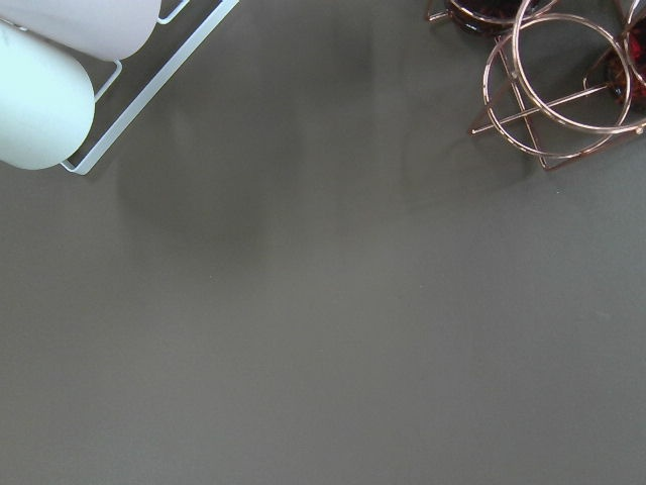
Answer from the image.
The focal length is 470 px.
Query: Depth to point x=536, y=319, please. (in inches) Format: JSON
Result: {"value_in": 13.2}
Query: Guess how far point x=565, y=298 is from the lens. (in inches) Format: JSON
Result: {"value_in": 13.2}
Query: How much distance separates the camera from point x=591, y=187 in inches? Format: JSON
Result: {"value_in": 13.2}
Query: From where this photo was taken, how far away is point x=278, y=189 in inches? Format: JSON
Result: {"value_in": 13.9}
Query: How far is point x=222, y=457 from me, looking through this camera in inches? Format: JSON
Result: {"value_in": 13.9}
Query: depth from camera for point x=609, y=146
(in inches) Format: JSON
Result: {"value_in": 13.2}
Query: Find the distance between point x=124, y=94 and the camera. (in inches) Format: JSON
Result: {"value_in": 14.3}
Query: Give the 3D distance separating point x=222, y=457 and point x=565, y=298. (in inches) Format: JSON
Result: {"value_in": 10.9}
